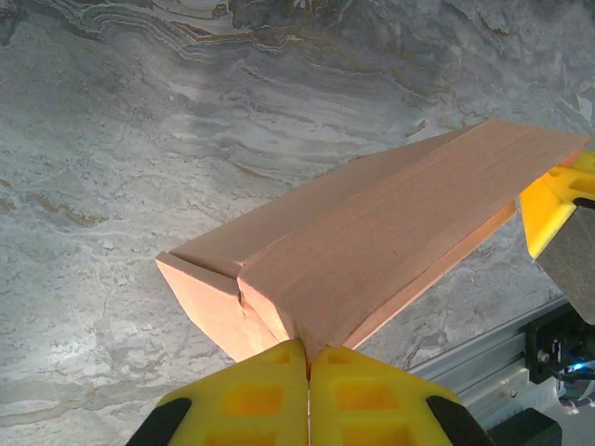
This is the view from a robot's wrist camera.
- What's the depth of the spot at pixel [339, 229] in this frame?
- approximately 4.4 inches
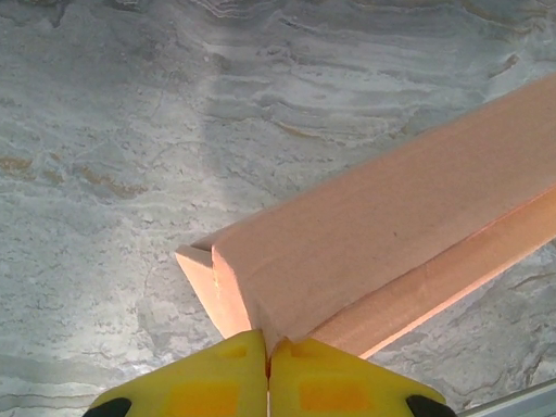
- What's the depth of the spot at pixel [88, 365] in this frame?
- approximately 8.1 inches
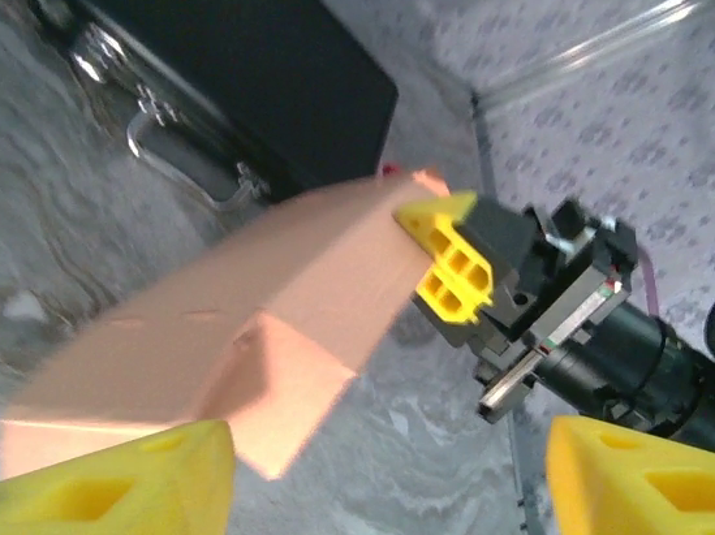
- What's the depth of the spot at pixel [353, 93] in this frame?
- approximately 19.9 inches
